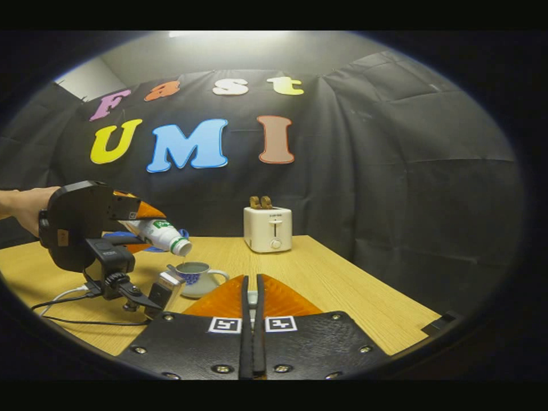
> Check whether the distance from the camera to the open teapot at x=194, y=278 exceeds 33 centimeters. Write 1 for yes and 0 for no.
0
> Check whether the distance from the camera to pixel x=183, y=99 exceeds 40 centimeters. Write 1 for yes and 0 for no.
1
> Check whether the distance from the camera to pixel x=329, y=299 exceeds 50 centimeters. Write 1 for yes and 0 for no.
0
